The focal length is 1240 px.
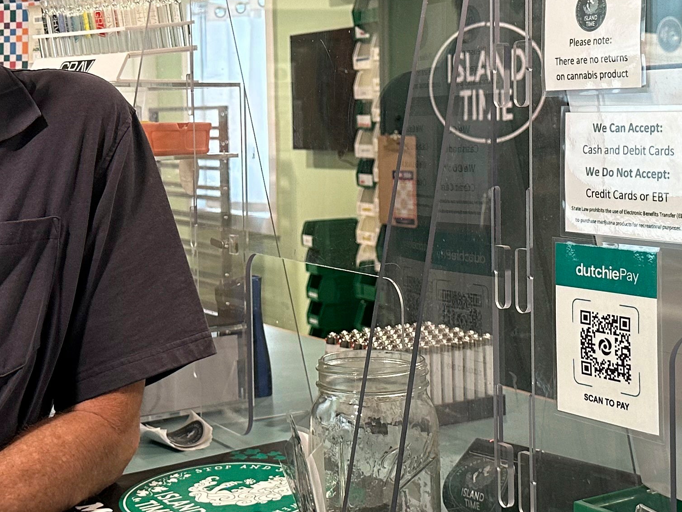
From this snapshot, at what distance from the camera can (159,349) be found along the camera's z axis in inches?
54.4

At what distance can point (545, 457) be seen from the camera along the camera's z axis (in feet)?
3.97

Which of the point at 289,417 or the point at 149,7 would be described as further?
the point at 149,7

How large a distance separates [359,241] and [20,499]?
80 centimetres

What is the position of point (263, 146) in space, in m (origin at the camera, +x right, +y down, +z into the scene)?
(-0.14, -0.20, 2.25)

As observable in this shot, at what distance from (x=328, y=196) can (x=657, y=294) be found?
3.37 ft

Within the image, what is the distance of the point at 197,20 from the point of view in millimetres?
2321

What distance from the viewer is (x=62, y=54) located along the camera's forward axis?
8.35 ft

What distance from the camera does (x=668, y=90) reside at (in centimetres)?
103

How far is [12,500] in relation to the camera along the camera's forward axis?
4.21ft

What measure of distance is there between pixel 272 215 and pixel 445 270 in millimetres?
1001

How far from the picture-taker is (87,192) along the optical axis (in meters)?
1.39

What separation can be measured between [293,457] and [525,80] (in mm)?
475

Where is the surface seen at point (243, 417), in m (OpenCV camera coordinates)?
(-0.16, 0.27, 2.03)

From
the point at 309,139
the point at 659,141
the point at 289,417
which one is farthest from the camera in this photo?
the point at 309,139

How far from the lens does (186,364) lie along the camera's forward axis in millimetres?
1420

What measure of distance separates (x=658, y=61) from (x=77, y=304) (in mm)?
702

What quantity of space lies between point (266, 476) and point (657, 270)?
0.71m

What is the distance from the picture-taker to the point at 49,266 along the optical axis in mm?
1342

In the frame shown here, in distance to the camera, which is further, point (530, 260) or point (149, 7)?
point (149, 7)

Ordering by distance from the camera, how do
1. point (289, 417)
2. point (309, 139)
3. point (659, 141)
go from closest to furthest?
point (659, 141)
point (289, 417)
point (309, 139)

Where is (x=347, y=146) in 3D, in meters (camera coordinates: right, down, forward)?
(0.01, -0.17, 1.98)

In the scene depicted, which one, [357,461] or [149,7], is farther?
[149,7]
